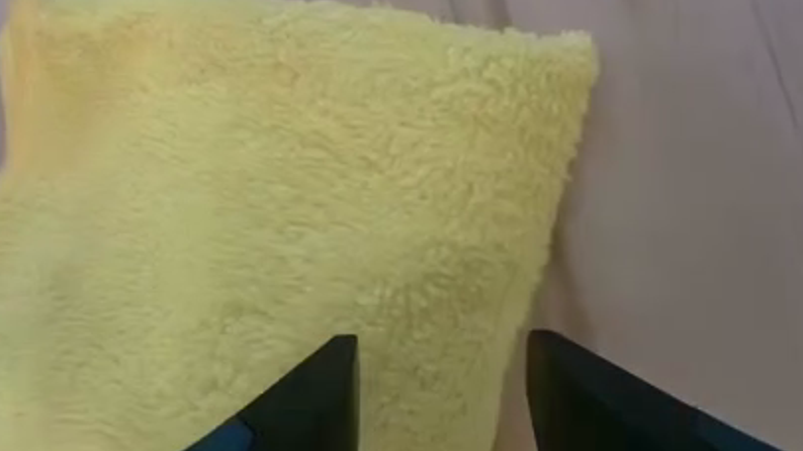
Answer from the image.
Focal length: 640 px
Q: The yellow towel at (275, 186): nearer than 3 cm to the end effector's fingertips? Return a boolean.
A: False
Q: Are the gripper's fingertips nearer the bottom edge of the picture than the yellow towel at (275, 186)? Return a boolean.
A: True
